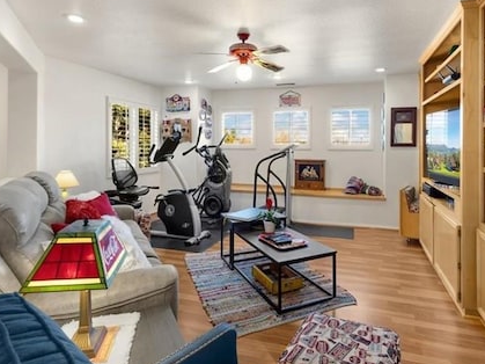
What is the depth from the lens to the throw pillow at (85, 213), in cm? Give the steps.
Edge pixels: (64, 221), (101, 214)
Physical span across the line of sight ≈ 32.6 cm
Apparent span = √((101 − 64)² + (221 − 214)²) = 38 px
Focal length ≈ 310 px
Depth = focal length × physical span ÷ apparent span = 310 × 32.6 ÷ 38 = 265.9 cm
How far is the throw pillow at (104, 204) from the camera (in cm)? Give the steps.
Edge pixels: (100, 193), (115, 215)
Physical span across the line of sight ≈ 25.3 cm
Apparent span = √((115 − 100)² + (215 − 193)²) = 27 px
Depth = focal length × physical span ÷ apparent span = 310 × 25.3 ÷ 27 = 290.5 cm
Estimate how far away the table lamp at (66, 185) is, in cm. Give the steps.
Edge pixels: (58, 172), (68, 196)
Physical span across the line of sight ≈ 30.7 cm
Apparent span = √((68 − 58)² + (196 − 172)²) = 26 px
Depth = focal length × physical span ÷ apparent span = 310 × 30.7 ÷ 26 = 366.0 cm
